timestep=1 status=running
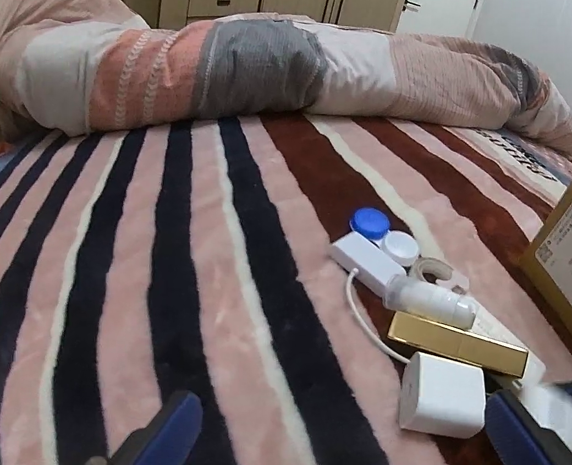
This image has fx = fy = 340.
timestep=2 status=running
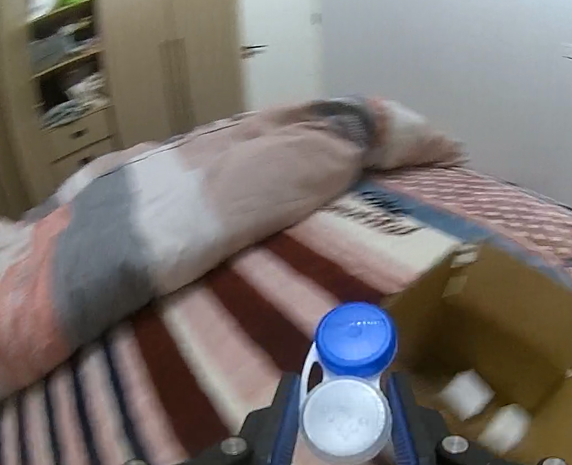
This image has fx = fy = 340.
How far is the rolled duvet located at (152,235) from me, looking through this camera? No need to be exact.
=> The estimated depth of the rolled duvet located at (152,235) from the camera is 0.54 meters.
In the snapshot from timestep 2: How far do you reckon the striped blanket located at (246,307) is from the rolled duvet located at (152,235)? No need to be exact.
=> A string stretched from the striped blanket located at (246,307) to the rolled duvet located at (152,235) would measure 0.20 meters.
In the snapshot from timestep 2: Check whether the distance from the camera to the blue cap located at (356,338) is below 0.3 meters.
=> yes
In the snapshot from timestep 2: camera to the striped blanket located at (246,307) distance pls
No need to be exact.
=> The distance between the lens and the striped blanket located at (246,307) is 0.51 meters.
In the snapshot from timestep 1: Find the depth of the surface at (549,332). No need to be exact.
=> Along the camera's viewing axis, the surface at (549,332) is 0.20 meters out.
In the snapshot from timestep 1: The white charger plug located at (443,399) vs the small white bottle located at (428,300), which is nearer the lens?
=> Between the small white bottle located at (428,300) and the white charger plug located at (443,399), the nearer to the camera turns out to be the white charger plug.
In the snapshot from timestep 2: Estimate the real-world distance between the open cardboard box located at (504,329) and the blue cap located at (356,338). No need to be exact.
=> The straight-line distance between the open cardboard box located at (504,329) and the blue cap located at (356,338) is 0.23 meters.
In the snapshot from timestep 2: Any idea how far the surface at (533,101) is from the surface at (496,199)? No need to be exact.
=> A straight line from the surface at (533,101) to the surface at (496,199) would be 1.32 meters long.
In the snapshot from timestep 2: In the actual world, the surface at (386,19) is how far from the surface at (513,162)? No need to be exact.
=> As the crow flies, the surface at (386,19) to the surface at (513,162) is 1.40 meters.
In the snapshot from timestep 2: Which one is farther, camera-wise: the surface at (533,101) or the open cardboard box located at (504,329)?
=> Of the surface at (533,101) and the open cardboard box located at (504,329), the one farther from the camera is the surface at (533,101).
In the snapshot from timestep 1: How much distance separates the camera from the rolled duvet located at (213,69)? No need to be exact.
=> Along the camera's viewing axis, the rolled duvet located at (213,69) is 0.44 meters out.
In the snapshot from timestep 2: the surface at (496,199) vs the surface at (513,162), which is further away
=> In terms of distance to the camera, between the surface at (496,199) and the surface at (513,162) the larger belongs to the surface at (513,162).
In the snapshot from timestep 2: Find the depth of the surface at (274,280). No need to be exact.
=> Seen from the camera, the surface at (274,280) lies at a depth of 0.55 meters.
